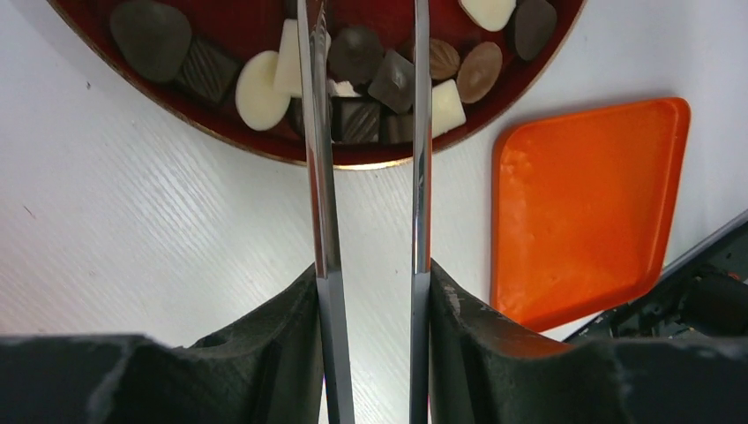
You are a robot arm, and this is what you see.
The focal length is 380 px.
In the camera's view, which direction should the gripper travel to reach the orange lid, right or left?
right
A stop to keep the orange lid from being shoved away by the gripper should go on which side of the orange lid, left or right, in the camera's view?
right
